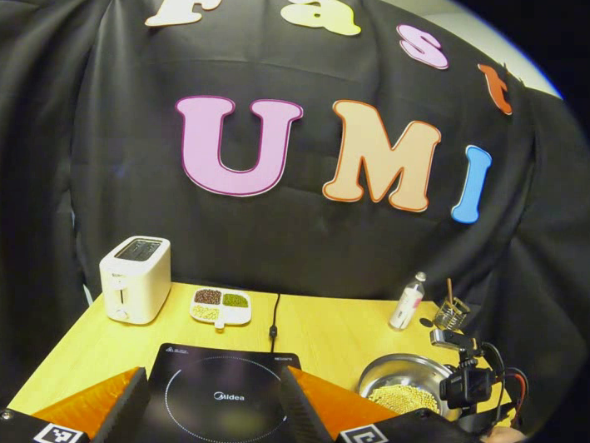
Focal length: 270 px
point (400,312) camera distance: 662mm
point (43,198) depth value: 471mm
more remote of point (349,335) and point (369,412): point (349,335)
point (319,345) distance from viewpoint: 565mm
